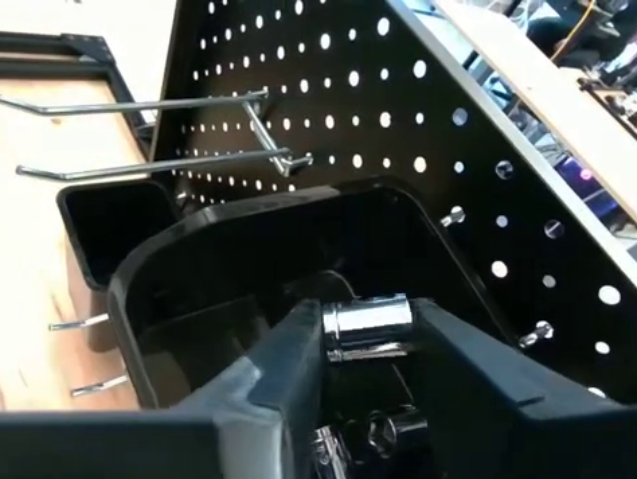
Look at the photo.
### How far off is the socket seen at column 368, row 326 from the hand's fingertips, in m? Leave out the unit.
0.007

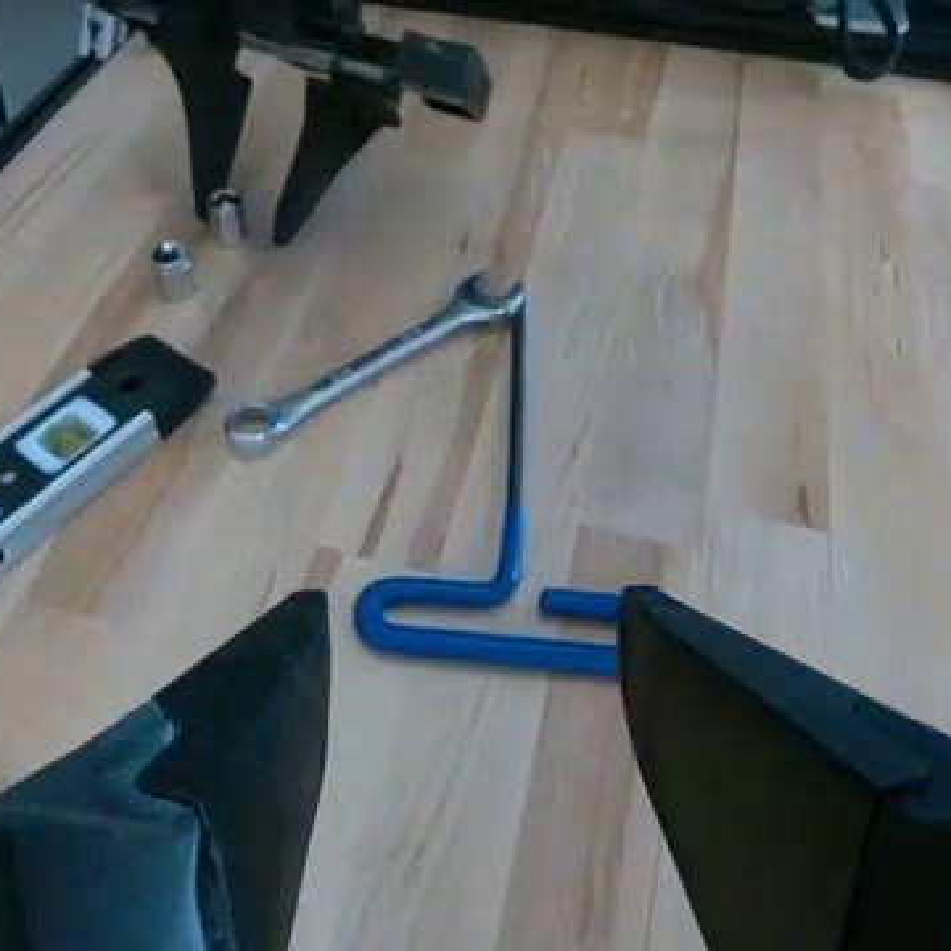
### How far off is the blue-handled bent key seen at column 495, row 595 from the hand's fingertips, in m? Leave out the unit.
0.176

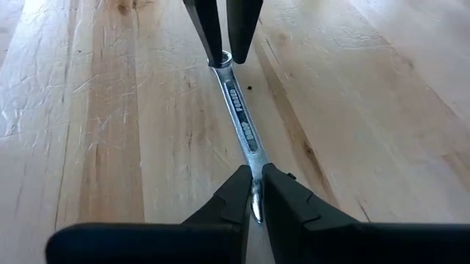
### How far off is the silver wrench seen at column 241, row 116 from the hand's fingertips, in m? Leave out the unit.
0.035

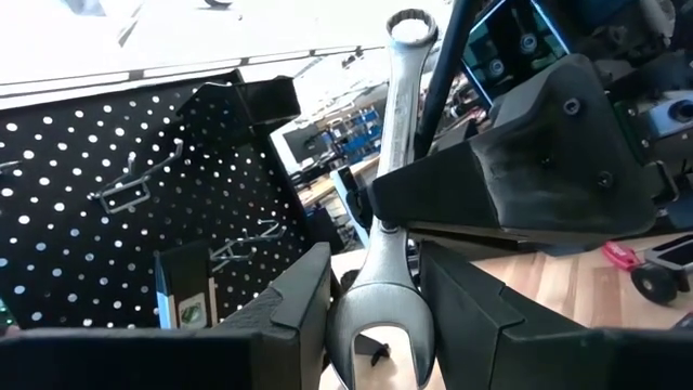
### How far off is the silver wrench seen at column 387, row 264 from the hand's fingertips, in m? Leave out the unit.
0.011

